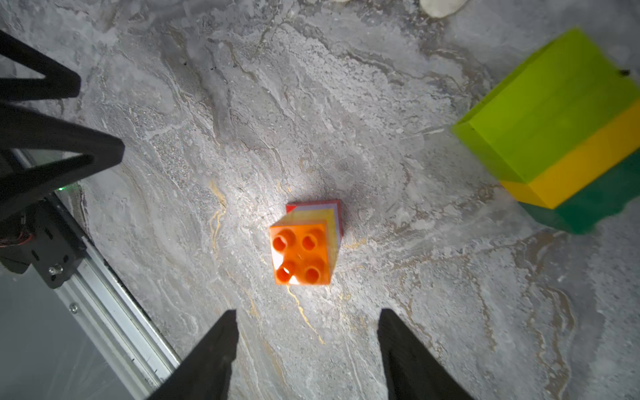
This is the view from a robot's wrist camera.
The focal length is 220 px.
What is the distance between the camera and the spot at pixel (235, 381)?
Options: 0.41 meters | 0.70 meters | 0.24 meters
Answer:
0.24 meters
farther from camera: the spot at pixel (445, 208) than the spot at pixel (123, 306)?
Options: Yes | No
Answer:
No
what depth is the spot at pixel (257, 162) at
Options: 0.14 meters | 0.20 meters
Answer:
0.20 meters
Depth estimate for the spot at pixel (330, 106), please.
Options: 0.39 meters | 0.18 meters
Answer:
0.18 meters
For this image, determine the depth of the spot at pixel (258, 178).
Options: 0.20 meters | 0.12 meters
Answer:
0.20 meters
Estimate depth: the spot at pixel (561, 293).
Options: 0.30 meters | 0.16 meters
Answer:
0.16 meters
